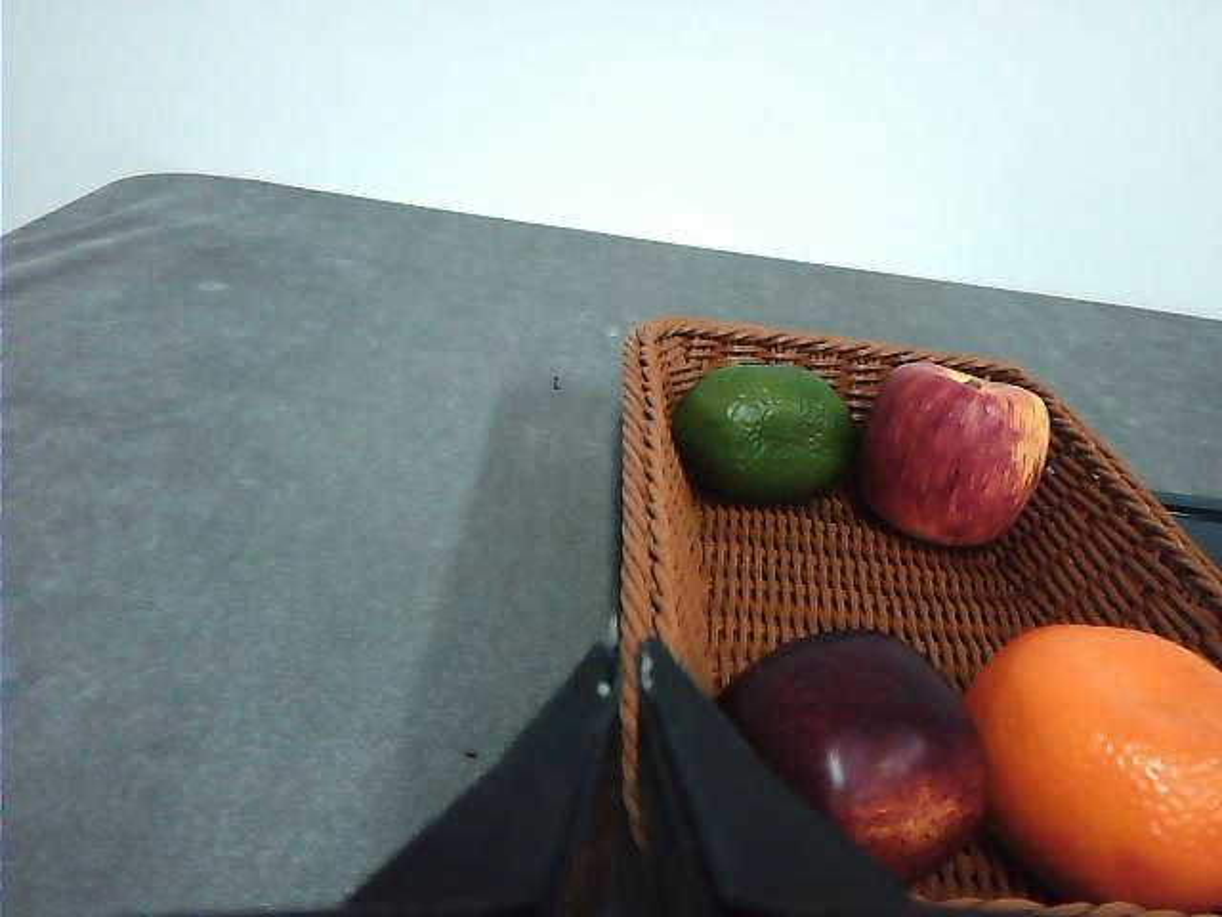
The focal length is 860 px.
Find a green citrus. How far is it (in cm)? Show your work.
Pixel: (764, 432)
Endpoints: (764, 365), (764, 503)
Size in pixels = 503 − 365 = 138 px
Physical size ≈ 5.8 cm
Depth = focal length × physical size / size in pixels = 860 × 5.8 / 138 = 36.1 cm
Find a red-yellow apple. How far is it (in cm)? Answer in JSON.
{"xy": [951, 447], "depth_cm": 33.2}
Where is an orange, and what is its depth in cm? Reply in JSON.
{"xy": [1110, 765], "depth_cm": 20.4}
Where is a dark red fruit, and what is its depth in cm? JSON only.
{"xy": [858, 744], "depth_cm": 19.6}
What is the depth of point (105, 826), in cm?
22.1
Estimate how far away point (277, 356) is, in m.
0.455
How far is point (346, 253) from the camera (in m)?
0.598
